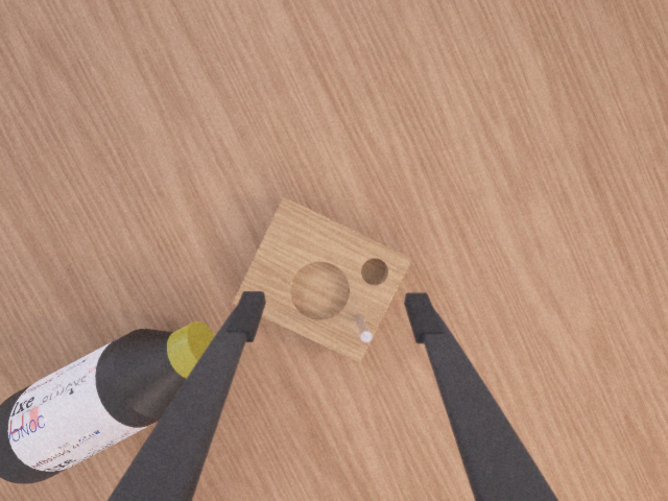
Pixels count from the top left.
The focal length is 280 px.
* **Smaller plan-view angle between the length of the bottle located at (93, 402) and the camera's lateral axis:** 28 degrees
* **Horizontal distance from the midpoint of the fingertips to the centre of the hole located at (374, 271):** 3cm
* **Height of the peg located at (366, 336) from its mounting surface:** 3cm
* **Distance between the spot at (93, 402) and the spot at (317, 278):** 13cm
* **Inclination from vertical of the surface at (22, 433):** 76 degrees
